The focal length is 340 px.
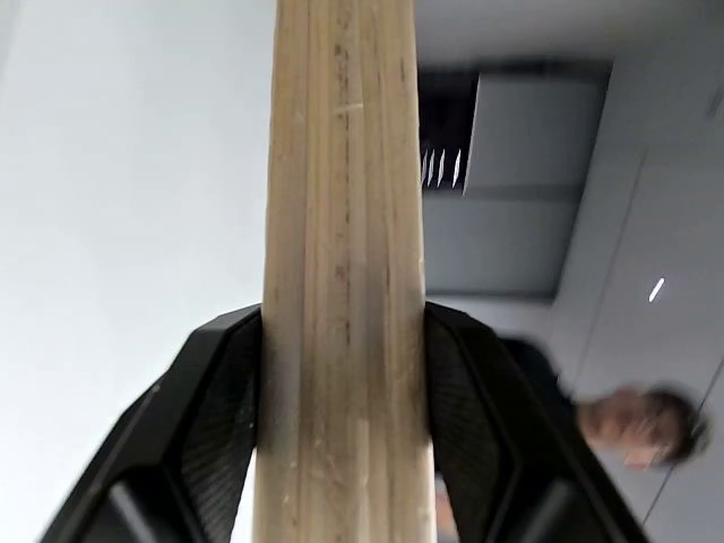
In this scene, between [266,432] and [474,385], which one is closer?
[474,385]

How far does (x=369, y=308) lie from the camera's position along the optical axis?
0.085 meters

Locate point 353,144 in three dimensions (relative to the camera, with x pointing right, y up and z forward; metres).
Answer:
(0.000, 0.041, 0.095)

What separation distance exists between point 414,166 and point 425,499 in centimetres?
8.4

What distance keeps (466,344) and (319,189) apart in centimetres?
5.5

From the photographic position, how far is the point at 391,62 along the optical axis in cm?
9.9

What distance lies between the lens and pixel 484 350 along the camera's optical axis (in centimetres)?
6.9

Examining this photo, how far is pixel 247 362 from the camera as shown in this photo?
0.261ft

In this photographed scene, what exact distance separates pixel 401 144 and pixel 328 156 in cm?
2.0

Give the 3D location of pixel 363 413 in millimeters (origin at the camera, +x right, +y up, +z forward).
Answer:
(3, -29, 81)

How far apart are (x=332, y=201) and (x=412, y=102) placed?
3.8 centimetres

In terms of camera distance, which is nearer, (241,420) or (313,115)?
(241,420)

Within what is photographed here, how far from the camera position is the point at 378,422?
80 millimetres

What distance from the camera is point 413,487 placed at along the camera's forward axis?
7.9 centimetres

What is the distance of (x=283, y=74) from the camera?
0.100 metres

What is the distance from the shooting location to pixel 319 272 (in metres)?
0.088

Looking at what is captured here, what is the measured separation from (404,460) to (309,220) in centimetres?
6.4

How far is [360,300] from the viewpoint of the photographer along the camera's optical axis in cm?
8.6

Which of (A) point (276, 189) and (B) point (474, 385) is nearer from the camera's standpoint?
(B) point (474, 385)

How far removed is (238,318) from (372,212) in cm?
4.4

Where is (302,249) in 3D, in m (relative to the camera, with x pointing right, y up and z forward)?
(-0.013, 0.011, 0.090)
